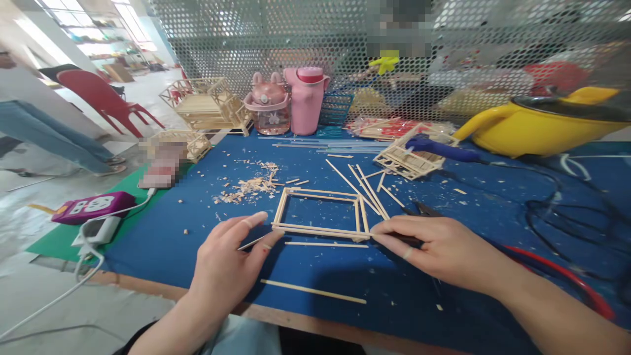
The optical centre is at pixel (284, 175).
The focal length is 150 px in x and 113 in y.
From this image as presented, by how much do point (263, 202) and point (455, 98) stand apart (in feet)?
2.359

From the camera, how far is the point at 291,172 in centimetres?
35.1

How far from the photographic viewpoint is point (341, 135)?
46.4cm

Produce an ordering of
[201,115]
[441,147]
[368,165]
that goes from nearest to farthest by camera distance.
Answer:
[441,147], [368,165], [201,115]

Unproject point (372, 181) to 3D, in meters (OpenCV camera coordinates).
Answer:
(0.185, 0.016, 0.323)

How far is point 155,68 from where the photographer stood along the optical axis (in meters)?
4.448

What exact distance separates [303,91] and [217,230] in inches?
15.65

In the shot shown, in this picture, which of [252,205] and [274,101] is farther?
[274,101]

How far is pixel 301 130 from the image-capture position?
17.87 inches

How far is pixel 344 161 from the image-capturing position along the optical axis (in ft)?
1.231

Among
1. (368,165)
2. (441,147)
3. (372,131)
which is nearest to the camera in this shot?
(441,147)

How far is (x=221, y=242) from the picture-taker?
163 mm

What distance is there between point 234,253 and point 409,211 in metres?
0.294

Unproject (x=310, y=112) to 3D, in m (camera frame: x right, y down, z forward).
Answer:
(0.068, -0.218, 0.405)

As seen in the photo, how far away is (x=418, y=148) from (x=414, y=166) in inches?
1.88

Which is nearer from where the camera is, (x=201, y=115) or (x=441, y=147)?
(x=441, y=147)

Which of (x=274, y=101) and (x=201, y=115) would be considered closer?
(x=274, y=101)

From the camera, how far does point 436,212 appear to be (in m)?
0.269

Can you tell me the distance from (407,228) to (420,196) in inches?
7.04

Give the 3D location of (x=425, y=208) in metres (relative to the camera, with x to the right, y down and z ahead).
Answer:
(0.252, 0.076, 0.275)

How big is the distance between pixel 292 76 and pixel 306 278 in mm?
490

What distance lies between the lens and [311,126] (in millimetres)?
452

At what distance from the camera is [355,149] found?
1.348 ft
